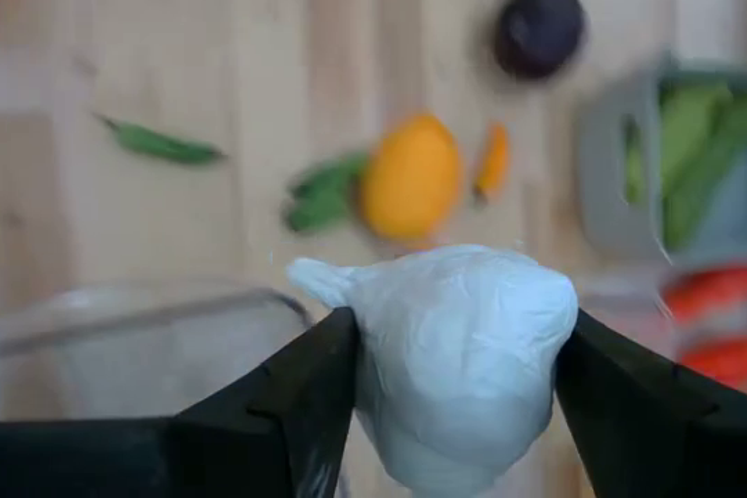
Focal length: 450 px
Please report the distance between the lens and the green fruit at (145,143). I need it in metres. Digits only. 0.249
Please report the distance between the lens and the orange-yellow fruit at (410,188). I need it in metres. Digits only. 0.255
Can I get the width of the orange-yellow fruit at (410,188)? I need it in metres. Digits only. 0.055
